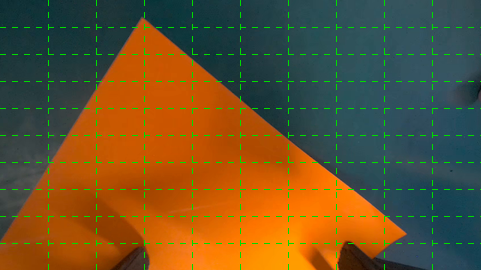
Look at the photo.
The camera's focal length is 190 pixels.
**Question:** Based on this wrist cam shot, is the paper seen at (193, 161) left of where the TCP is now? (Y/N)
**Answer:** Y.

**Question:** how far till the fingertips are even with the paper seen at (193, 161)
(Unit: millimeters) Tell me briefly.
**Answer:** 19 millimeters forward.

